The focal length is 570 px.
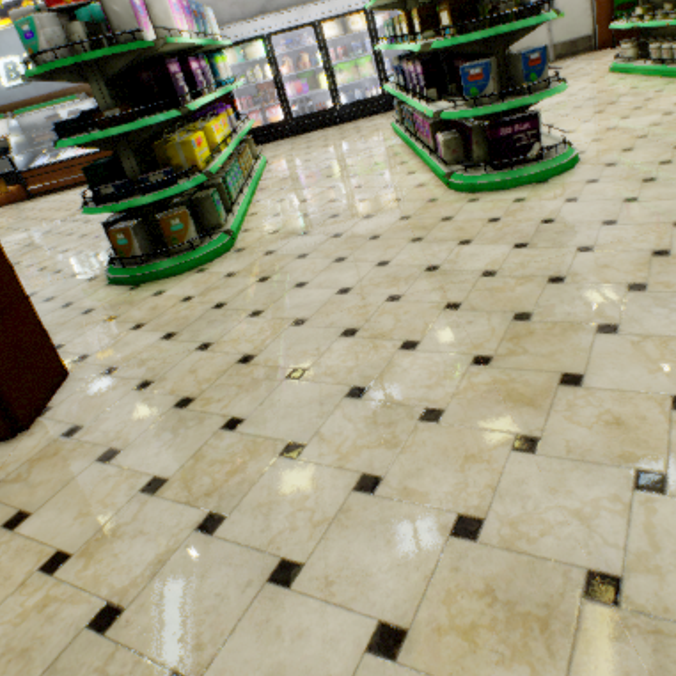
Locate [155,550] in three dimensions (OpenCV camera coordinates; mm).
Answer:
(-678, 780, 2264)

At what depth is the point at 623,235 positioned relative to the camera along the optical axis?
351 cm

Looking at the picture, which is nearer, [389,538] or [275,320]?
[389,538]

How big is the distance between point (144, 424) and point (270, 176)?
5863 mm

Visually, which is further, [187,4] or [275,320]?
[187,4]

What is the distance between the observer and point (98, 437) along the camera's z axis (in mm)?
3090

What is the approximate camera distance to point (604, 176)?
456cm

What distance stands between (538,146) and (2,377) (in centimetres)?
444

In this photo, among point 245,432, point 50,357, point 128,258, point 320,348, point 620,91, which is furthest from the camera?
point 620,91

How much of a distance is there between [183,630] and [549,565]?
1155mm

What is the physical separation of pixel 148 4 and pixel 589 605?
6.21 metres

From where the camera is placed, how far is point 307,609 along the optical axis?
1861 mm

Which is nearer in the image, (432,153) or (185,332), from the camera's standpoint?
(185,332)

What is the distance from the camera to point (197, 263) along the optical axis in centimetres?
520

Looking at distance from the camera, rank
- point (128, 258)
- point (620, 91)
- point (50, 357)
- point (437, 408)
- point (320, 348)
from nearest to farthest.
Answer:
1. point (437, 408)
2. point (320, 348)
3. point (50, 357)
4. point (128, 258)
5. point (620, 91)

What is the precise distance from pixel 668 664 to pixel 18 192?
14310 millimetres

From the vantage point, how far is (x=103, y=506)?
2581 millimetres

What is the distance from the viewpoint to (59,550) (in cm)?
241

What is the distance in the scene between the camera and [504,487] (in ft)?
6.72

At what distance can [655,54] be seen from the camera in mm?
7606

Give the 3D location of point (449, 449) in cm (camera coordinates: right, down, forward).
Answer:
(45, 43, 229)

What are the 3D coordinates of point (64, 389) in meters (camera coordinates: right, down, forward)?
(-1.70, 0.29, 3.70)

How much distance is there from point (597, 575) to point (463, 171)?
4.26 metres
